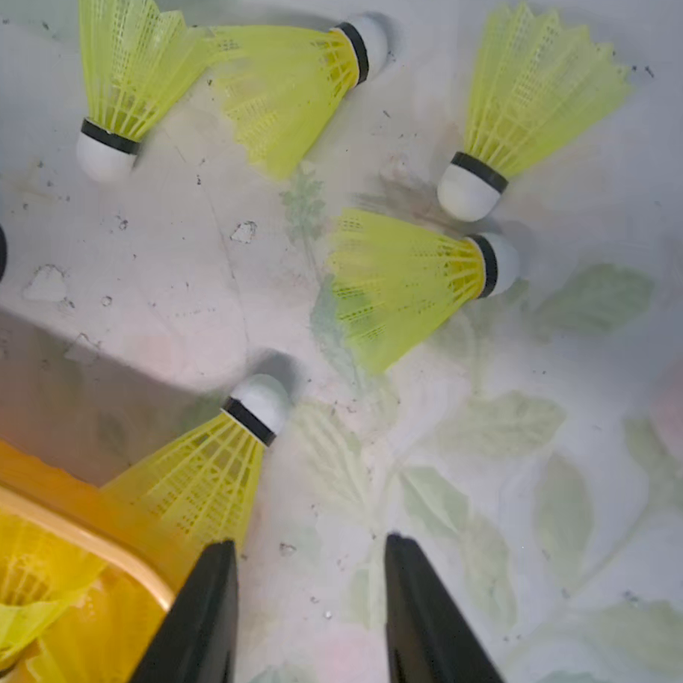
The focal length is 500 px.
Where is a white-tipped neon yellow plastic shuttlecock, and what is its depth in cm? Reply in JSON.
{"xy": [143, 57], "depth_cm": 22.8}
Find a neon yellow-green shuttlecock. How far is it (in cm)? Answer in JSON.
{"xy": [14, 577], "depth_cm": 19.0}
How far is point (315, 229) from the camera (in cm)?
24.6
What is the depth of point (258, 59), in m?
0.229
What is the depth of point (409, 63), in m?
0.254
